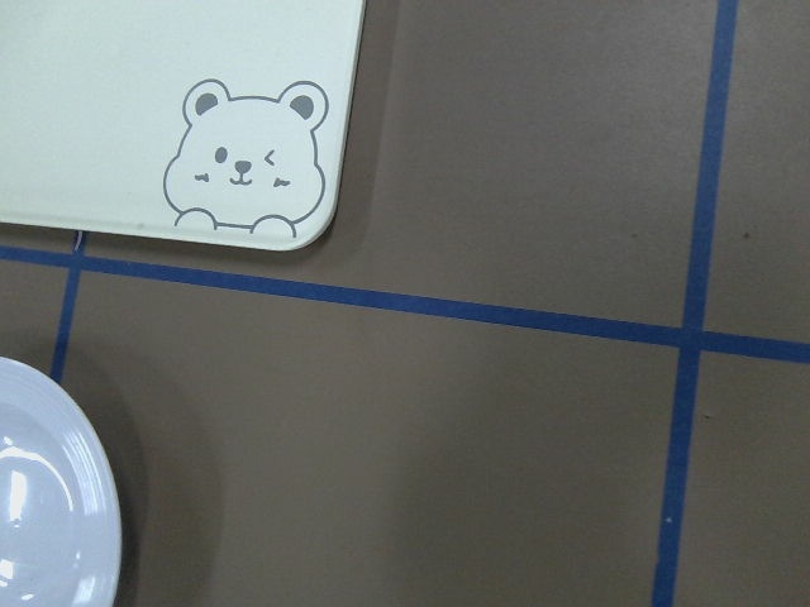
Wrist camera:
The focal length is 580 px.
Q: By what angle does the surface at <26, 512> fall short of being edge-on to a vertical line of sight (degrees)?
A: About 87°.
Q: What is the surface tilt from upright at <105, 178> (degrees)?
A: About 90°.
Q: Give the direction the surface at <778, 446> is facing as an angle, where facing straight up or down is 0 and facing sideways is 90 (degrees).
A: About 0°.
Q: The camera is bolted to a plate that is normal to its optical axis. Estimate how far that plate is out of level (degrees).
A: About 16°.
